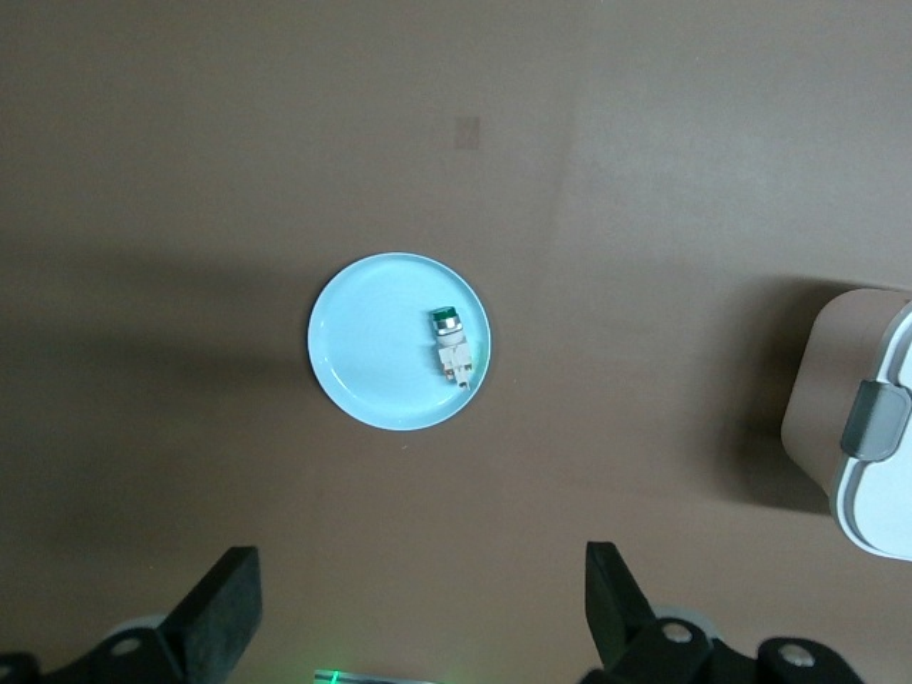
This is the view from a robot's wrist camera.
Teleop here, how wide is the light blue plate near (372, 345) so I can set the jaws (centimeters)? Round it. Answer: 19
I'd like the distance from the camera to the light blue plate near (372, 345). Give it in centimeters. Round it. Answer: 57
